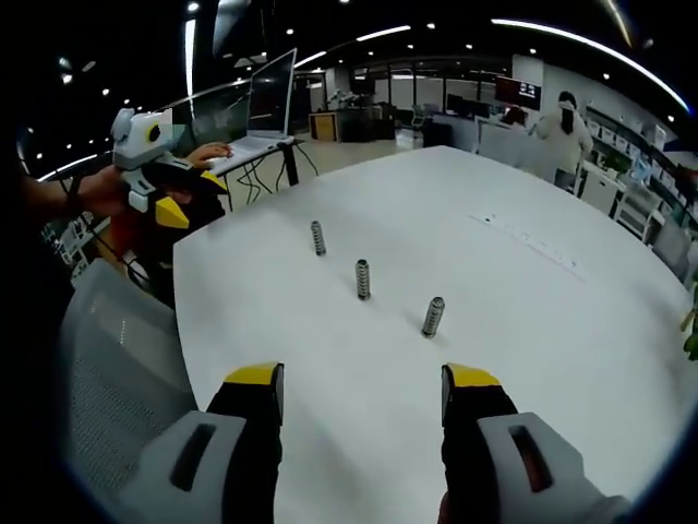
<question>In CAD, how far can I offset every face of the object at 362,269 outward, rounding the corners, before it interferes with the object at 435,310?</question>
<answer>8.0 centimetres</answer>
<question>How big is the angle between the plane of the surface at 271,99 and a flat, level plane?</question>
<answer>78 deg</answer>
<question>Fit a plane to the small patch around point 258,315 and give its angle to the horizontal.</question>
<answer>0 deg</answer>
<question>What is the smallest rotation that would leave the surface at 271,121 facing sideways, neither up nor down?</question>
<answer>12 deg</answer>
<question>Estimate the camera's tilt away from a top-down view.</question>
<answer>50 deg</answer>
